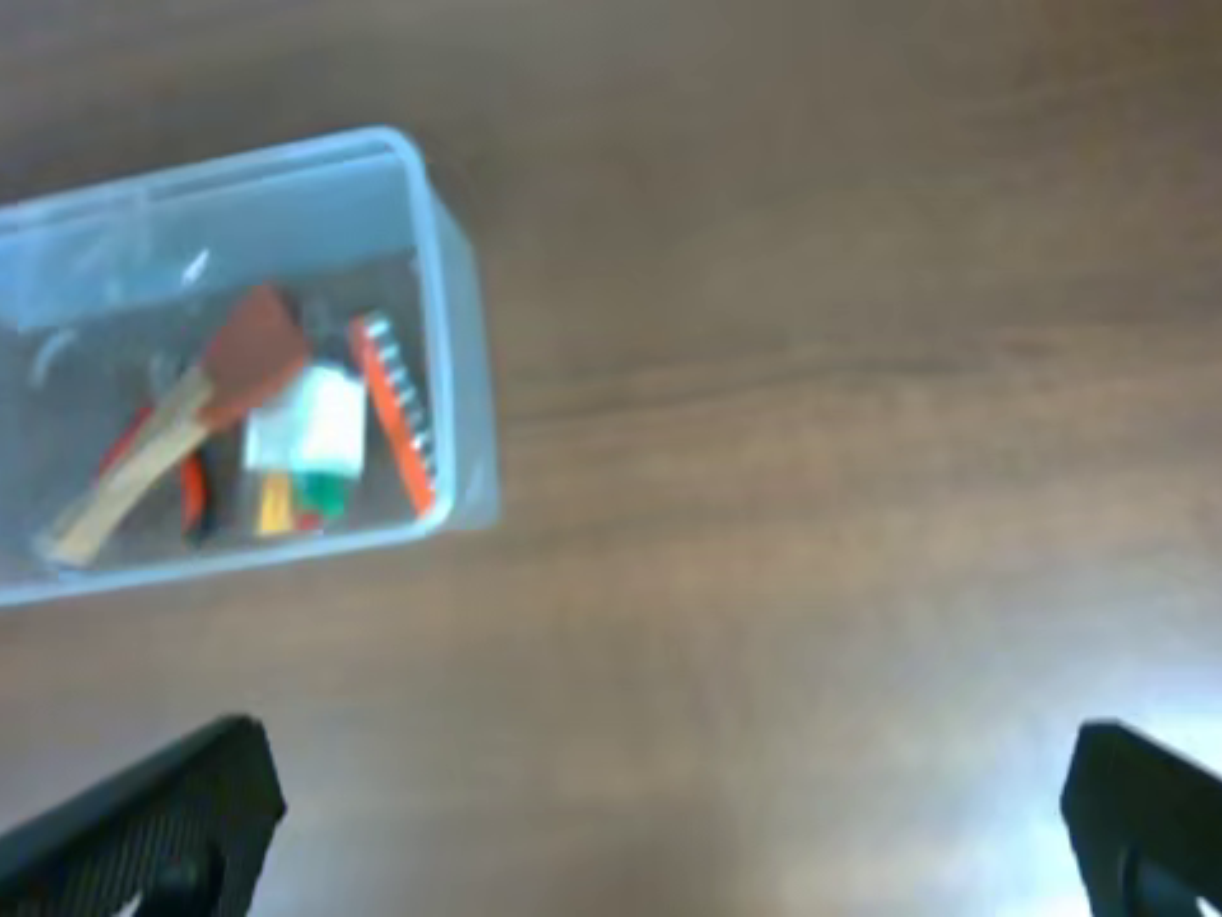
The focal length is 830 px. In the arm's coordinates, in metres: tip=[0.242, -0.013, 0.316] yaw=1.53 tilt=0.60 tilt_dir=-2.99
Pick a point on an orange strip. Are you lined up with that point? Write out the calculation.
Orange strip: at (400, 436)
Going straight down, the gripper lands at: (748, 629)
Gap right in the picture ~ -0.179 m
Gap up in the picture ~ 0.098 m
Picture right, in the arm's axes = (cos(yaw), sin(yaw)) = (cos(1.53), sin(1.53)) = (0.041, 0.999)
Picture up, in the arm's axes = (-sin(yaw), cos(yaw)) = (-0.999, 0.041)
Move = gap right * picture right + gap up * picture up = -0.179 * (0.041, 0.999) + 0.098 * (-0.999, 0.041) = (-0.105, -0.175) m
Target = tip + move = (0.242, -0.013) + (-0.105, -0.175) = (0.137, -0.188) m
Distance to move = sqrt((-0.105)**2 + (-0.175)**2) = 0.204 m
Lined up (within 0.02 m)? 0.204 >= 0.02, so no
